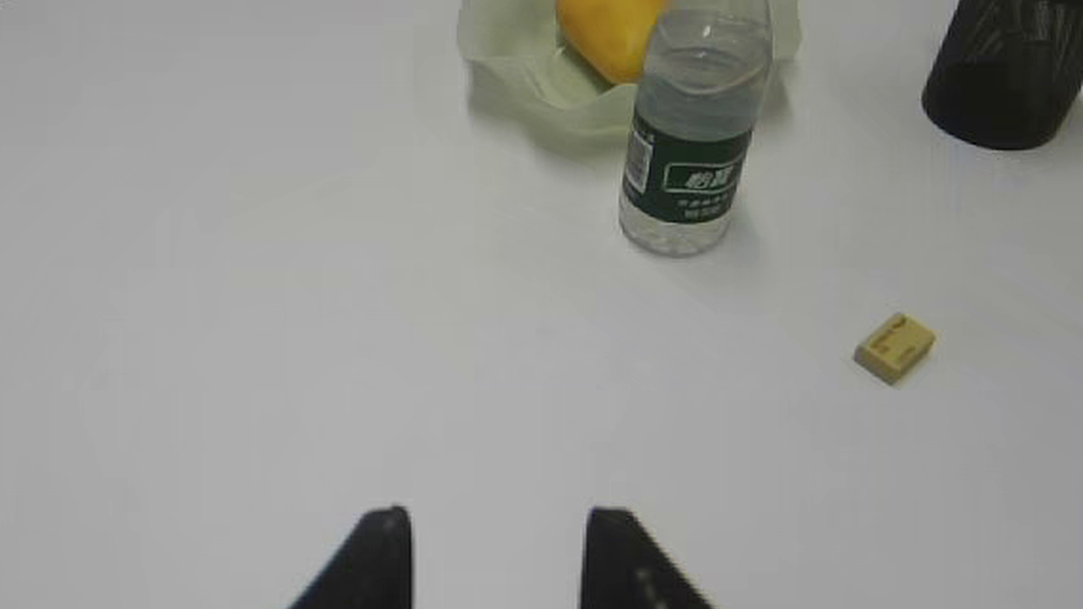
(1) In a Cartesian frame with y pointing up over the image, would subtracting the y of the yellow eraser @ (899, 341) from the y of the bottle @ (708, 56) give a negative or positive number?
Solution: positive
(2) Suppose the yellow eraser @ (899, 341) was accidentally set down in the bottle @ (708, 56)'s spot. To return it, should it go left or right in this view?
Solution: right
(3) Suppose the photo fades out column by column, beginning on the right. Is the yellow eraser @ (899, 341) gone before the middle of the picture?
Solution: yes
